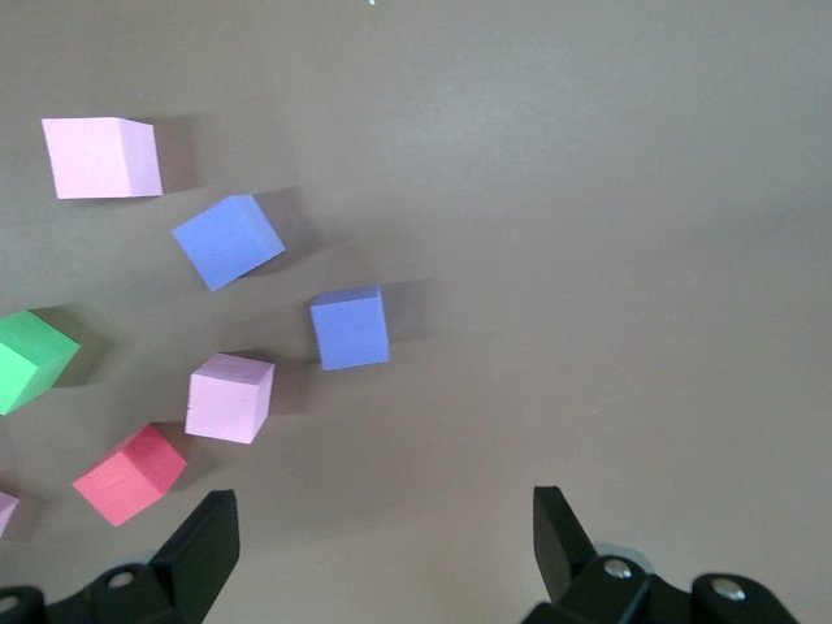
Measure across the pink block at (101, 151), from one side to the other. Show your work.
Real size ≈ 6.2 cm
Edge pixels: (100, 117), (103, 196)
Size in the image = sqrt((103 - 100)^2 + (196 - 117)^2) = 79 px
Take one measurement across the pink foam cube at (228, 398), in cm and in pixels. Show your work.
Real size ≈ 8.1 cm
Edge pixels: (222, 438), (236, 356)
Size in the image = sqrt((236 - 222)^2 + (438 - 356)^2) = 83 px
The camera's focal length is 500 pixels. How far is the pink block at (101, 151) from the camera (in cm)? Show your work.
Depth = focal length * real size / size in the image = 500 * 6.2 / 79 = 39.2 cm
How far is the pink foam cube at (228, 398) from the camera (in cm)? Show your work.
Depth = focal length * real size / size in the image = 500 * 8.1 / 83 = 48.8 cm
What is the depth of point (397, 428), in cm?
53.7
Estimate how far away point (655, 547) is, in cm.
58.9
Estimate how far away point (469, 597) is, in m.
0.596
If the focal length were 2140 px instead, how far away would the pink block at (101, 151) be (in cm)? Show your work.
Depth = focal length * real size / size in the image = 2140 * 6.2 / 79 = 167.9 cm
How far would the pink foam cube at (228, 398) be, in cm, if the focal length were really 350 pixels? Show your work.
Depth = focal length * real size / size in the image = 350 * 8.1 / 83 = 34.2 cm
